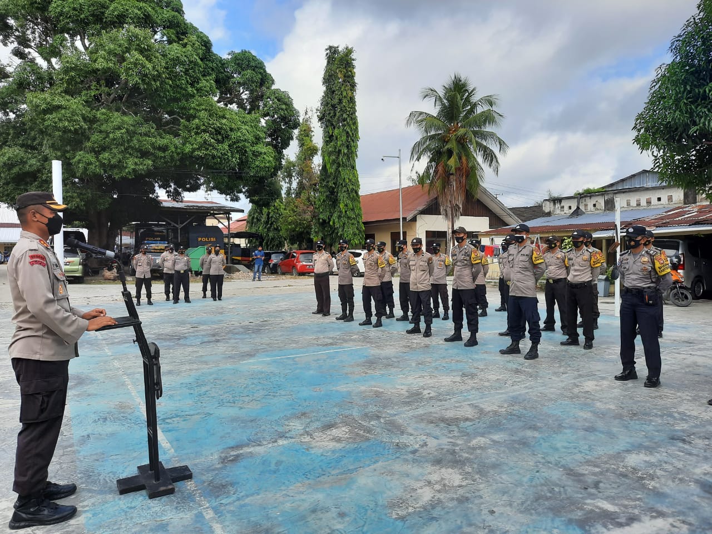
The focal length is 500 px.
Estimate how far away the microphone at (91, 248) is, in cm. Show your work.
Edges: (66, 240), (117, 258)
Actual size parallel to the image plane ≈ 33.7 cm
Apparent size = sqrt((117 - 66)^2 + (258 - 240)^2) = 54 px
Depth = focal length * actual size / apparent size = 500 * 33.7 / 54 = 312.0 cm
